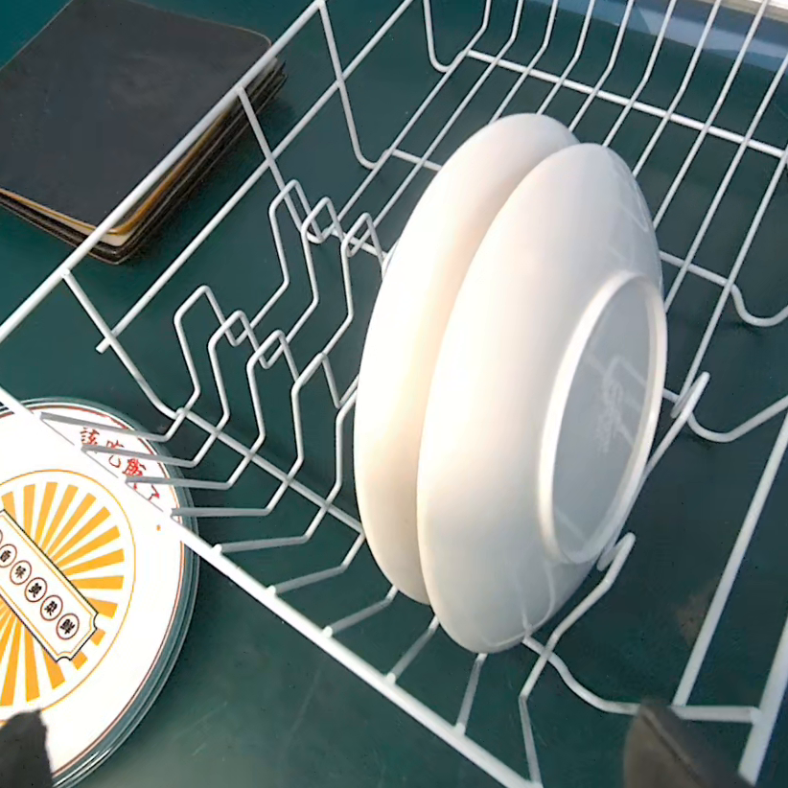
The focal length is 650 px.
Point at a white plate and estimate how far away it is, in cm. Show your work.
Pixel: (481, 173)
Edge pixels: (370, 548), (509, 117)
Size in the image = √((509 - 370)² + (548 - 117)²) = 453 px
Actual size ≈ 15.6 cm
Depth = focal length · actual size / size in the image = 650 · 15.6 / 453 = 22.4 cm
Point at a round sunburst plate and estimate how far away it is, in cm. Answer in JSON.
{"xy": [14, 585], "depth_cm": 36.0}
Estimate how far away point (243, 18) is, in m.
0.589
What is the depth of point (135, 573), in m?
0.349
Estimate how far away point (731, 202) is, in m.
0.421
